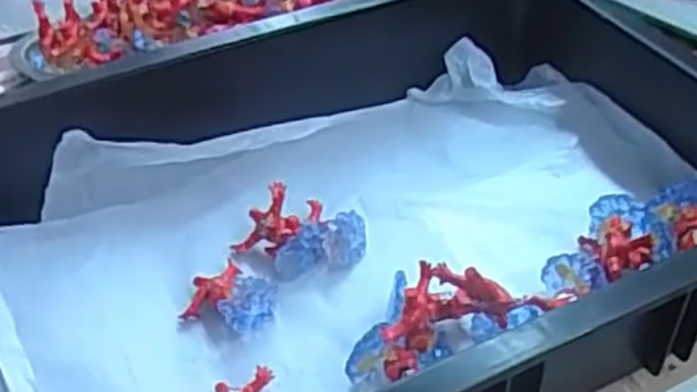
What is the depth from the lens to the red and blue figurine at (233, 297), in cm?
49.1
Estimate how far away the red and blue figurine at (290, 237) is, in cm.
52.4
